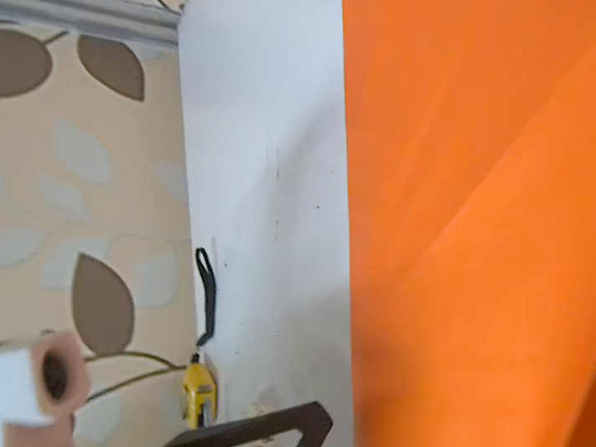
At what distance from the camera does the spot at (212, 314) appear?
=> I'd say 63.5 centimetres.
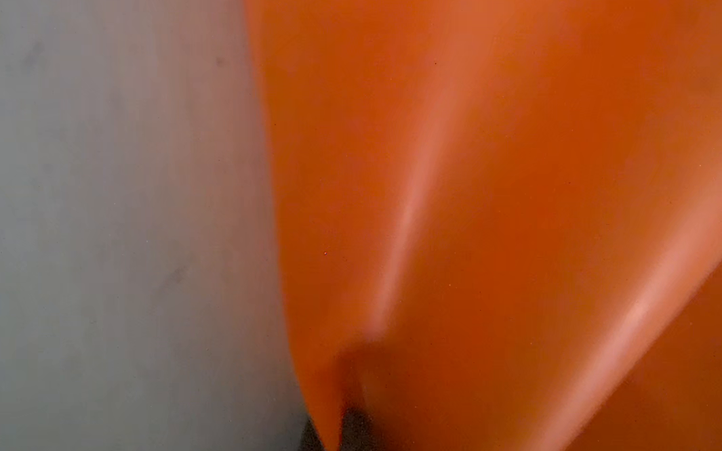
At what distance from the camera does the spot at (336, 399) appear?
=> I'd say 8.7 centimetres.
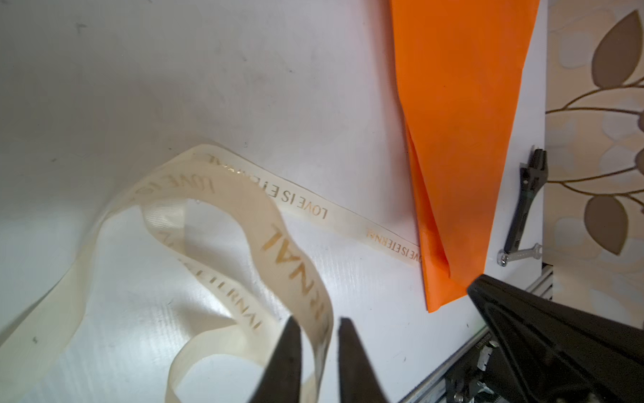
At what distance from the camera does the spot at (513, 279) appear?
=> I'd say 44.9 centimetres.
